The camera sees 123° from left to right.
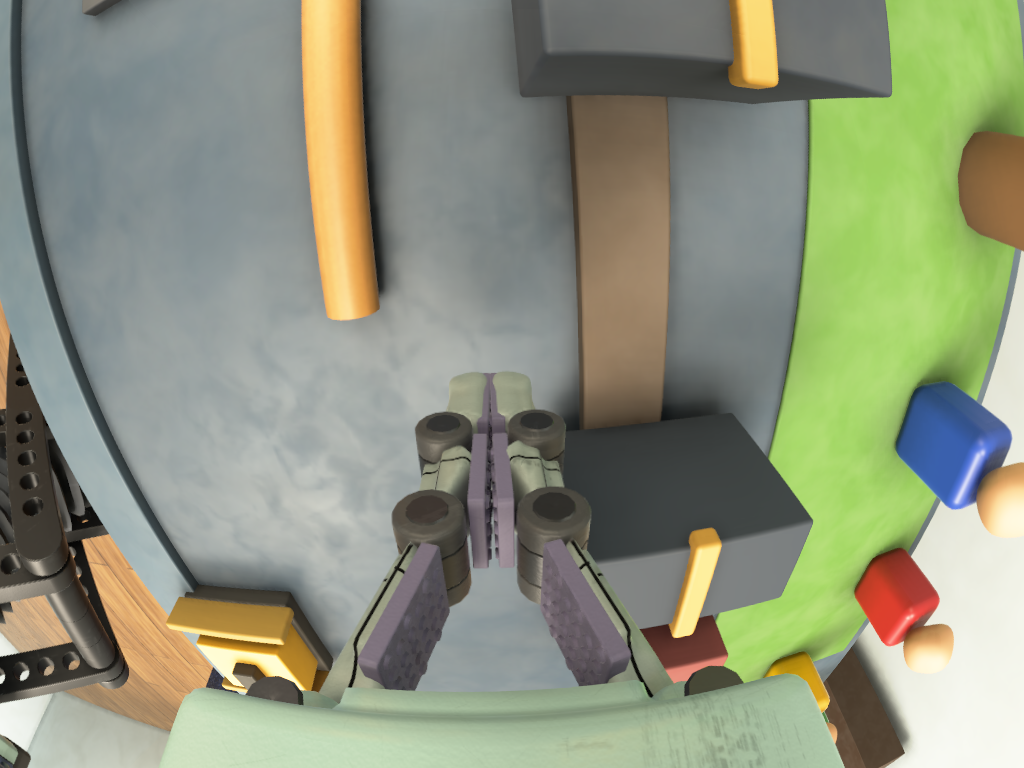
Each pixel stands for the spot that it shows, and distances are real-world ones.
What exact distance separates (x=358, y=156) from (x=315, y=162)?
0.017m

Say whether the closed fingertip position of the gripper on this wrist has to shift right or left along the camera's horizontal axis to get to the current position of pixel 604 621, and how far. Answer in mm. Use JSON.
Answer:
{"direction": "right", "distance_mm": 21}

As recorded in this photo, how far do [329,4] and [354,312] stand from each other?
127 mm

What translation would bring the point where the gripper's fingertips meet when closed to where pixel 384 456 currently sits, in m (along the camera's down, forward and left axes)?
(0.026, 0.112, 0.063)

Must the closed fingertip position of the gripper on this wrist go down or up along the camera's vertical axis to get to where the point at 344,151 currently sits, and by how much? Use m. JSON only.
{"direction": "up", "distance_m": 0.102}

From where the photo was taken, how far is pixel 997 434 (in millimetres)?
181

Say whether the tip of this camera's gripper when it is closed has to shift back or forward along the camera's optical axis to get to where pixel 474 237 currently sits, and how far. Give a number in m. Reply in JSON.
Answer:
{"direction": "forward", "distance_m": 0.061}

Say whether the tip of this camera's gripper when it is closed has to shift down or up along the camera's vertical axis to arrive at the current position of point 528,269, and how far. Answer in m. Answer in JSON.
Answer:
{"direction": "up", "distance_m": 0.064}

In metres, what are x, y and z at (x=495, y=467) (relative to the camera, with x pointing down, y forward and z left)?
(0.019, 0.106, 0.004)

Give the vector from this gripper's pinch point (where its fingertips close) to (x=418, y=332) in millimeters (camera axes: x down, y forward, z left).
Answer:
(-38, 80, 37)

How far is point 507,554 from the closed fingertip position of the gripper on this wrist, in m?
0.044

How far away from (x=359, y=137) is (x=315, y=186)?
0.026 metres

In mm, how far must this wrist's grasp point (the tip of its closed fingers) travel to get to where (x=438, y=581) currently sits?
61

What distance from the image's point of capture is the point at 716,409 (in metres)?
0.247

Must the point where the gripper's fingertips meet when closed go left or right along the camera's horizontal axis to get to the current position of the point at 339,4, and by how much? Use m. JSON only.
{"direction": "left", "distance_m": 0.059}

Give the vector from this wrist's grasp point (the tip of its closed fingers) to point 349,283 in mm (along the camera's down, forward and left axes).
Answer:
(-54, 44, 60)

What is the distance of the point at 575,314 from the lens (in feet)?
0.717

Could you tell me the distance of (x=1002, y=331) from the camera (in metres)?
0.232

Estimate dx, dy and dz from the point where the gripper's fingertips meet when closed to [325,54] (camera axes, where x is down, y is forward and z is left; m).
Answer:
(-0.137, 0.000, 0.063)

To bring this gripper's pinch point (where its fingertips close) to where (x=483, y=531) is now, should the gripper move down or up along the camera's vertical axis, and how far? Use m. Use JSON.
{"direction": "down", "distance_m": 0.018}
